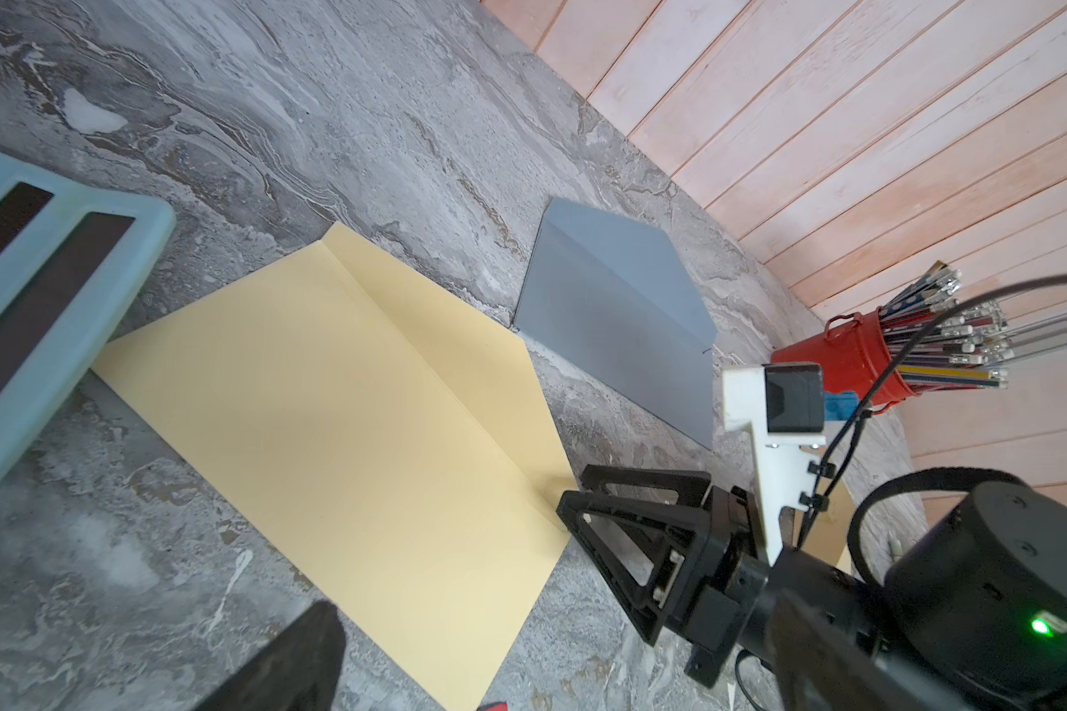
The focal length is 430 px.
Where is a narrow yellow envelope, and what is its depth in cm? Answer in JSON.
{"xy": [348, 399], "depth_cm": 21.6}
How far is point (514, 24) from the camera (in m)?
0.409
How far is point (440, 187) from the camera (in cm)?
29.5
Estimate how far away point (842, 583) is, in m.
0.195
